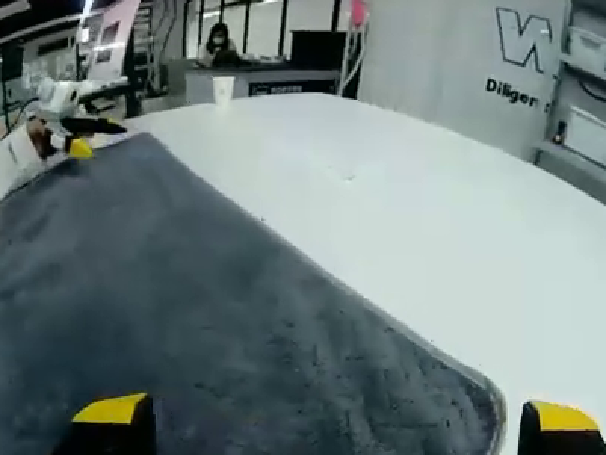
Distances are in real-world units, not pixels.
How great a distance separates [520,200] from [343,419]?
0.49 metres

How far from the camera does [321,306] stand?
23.2 cm

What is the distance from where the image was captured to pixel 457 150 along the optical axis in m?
0.66

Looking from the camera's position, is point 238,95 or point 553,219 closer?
point 553,219

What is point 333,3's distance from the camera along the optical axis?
11.074 ft

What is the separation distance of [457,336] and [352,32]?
2.90 metres

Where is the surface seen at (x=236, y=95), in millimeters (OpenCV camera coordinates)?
(-541, -1060, 2384)

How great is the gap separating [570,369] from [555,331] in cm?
4.4

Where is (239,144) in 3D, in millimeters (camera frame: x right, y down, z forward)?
(-116, -153, 564)

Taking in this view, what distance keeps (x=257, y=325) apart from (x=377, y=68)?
2940mm

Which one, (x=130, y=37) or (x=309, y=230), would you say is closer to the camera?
(x=309, y=230)

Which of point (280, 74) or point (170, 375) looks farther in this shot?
point (280, 74)

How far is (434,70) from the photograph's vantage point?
90.98 inches

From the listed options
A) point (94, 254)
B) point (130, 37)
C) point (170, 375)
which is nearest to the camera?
point (170, 375)

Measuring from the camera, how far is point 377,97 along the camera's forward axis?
2738 mm

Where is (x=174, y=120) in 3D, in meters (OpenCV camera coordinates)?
(-0.331, -0.280, 0.745)

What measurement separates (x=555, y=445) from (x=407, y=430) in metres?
0.11

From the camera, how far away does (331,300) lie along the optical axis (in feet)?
0.78

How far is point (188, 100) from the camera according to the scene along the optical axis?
9.613 feet

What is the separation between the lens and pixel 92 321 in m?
0.20

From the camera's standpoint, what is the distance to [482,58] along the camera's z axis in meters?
1.99

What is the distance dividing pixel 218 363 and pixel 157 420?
5.5 centimetres

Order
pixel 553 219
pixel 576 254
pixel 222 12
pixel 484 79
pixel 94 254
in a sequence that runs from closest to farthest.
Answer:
1. pixel 94 254
2. pixel 576 254
3. pixel 553 219
4. pixel 484 79
5. pixel 222 12
